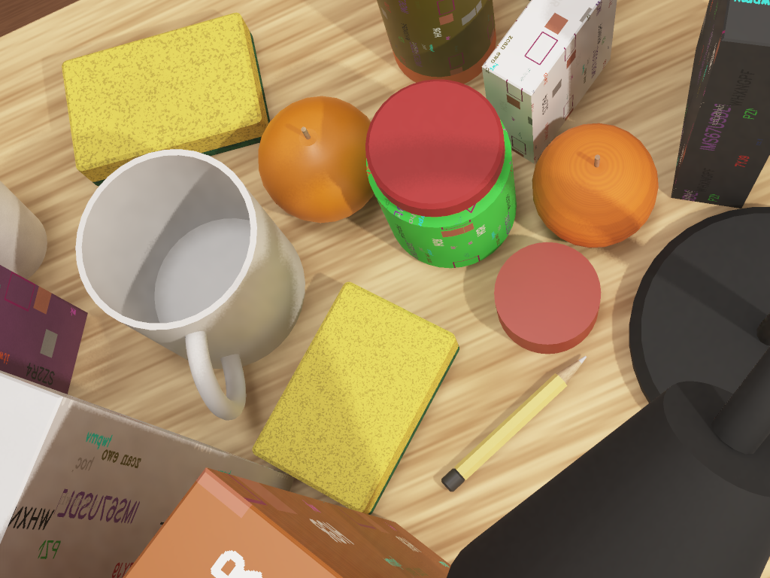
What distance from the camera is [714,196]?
535 mm

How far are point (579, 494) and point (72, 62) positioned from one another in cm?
43.2

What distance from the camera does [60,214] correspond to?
60.3 cm

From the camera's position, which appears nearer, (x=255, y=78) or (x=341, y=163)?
(x=341, y=163)

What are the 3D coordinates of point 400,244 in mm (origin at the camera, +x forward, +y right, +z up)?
(556, 8, 24)

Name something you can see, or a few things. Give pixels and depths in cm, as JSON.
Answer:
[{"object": "mug", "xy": [186, 261], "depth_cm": 57.9}]

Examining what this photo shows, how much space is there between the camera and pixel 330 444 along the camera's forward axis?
51.6cm

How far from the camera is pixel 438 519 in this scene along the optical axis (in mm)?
527

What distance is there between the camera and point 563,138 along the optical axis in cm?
51.7

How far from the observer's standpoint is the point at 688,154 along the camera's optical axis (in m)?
0.491

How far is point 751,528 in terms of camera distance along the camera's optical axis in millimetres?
257

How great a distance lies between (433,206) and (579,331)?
0.104 m

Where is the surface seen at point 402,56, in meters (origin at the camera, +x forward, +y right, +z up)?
(0.566, 0.010, 0.125)

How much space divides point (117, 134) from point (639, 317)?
0.976 ft

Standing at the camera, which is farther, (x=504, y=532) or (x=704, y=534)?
(x=504, y=532)

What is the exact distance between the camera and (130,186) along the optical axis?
1.667 feet

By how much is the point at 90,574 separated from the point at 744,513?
20.4cm

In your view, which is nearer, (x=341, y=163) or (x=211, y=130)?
(x=341, y=163)
